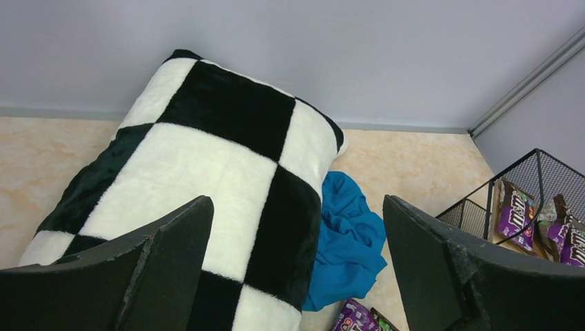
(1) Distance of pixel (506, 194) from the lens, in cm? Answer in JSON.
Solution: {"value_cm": 47.5}
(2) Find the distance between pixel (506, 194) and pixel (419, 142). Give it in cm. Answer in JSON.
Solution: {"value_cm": 32.1}
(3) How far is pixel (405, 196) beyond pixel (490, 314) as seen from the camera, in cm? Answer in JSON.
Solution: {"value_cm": 58.5}
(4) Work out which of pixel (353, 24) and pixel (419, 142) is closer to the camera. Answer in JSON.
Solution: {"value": "pixel (353, 24)"}
